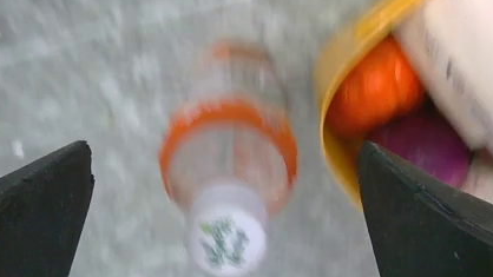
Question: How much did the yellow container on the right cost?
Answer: I can't tell the yellow container's price from a photo.

Question: Side offset from my fingertips to the whitish cap at pixel <227, 243>? (in m)
Answer: 0.001 right

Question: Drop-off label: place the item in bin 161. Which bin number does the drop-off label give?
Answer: The label gives bin 161.

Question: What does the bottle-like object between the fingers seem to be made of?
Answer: Clear plastic

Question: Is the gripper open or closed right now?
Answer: Open

